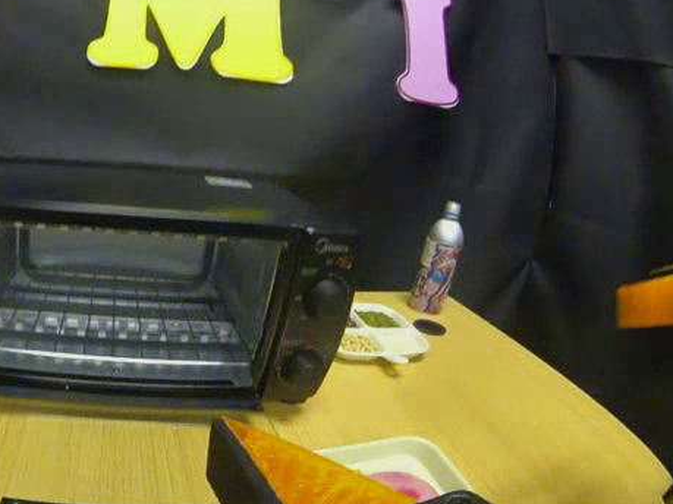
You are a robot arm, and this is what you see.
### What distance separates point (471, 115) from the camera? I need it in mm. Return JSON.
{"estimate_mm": 907}

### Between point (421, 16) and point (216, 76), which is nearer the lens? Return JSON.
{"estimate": "point (216, 76)"}

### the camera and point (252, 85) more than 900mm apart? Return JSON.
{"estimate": false}

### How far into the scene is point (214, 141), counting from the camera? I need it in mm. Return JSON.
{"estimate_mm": 675}

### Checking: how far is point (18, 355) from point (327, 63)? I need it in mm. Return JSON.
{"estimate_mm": 671}

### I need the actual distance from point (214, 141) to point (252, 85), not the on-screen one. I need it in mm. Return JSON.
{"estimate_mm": 120}

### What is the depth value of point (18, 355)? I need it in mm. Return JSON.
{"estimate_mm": 304}

